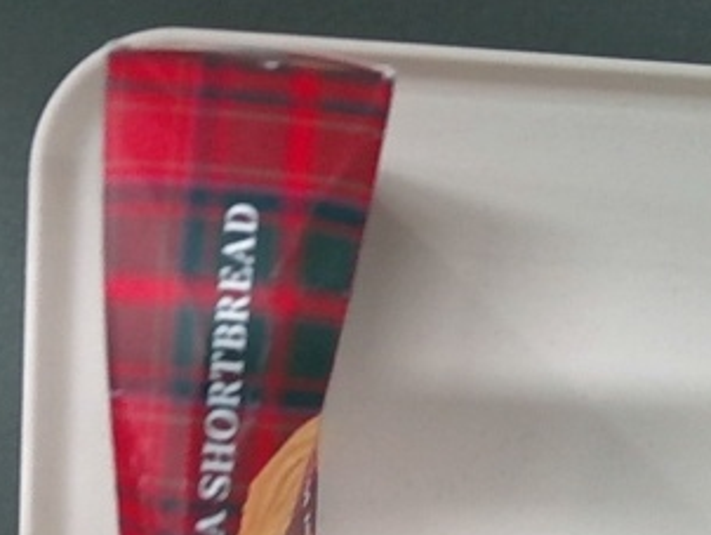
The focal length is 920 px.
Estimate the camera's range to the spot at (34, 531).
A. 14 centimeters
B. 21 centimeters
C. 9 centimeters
B
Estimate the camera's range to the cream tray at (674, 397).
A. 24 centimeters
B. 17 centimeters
A
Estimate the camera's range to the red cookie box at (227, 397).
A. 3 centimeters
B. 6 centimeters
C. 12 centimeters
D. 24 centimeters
C
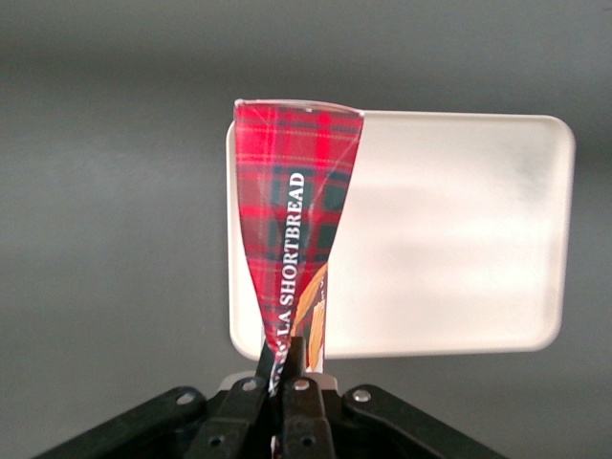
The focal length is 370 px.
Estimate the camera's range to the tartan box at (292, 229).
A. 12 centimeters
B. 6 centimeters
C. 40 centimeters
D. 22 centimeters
A
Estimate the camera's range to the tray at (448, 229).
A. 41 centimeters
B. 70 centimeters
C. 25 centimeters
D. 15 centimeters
A
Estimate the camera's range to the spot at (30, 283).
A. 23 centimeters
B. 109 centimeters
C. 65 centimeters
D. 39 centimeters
D
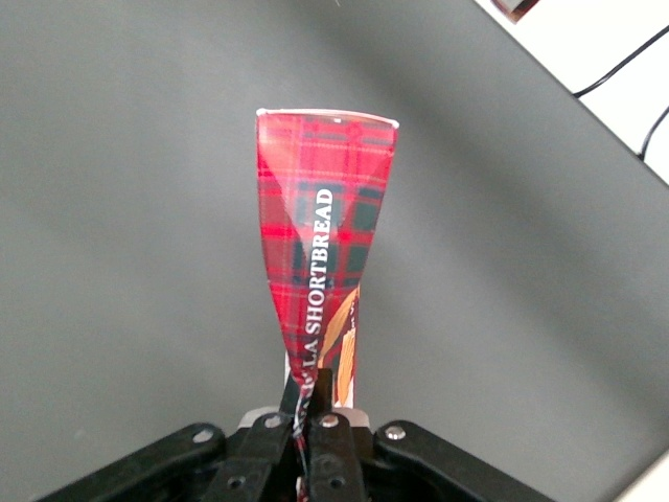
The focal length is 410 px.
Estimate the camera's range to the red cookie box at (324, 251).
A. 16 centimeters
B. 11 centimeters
B
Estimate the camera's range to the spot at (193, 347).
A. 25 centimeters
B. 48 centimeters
B
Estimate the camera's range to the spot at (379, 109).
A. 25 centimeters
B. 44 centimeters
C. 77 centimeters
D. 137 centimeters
B
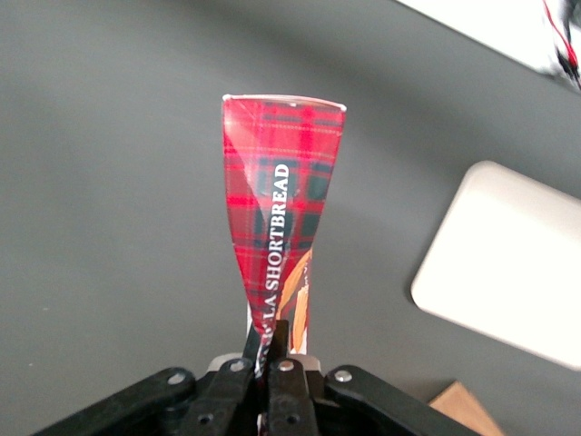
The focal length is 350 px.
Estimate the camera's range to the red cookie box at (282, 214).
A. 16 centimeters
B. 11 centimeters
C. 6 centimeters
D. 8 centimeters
B
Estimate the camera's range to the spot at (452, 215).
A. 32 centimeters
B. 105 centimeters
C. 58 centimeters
C
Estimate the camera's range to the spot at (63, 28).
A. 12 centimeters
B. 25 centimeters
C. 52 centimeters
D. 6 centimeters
C
